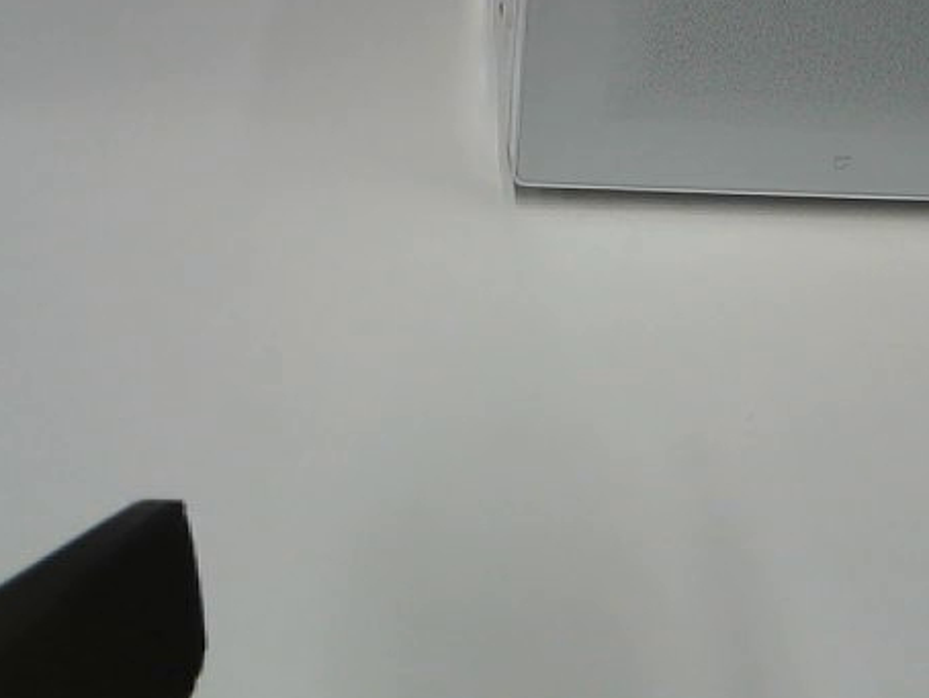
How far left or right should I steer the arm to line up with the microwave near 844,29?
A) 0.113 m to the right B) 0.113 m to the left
A
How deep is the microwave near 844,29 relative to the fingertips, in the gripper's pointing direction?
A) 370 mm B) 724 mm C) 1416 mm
A
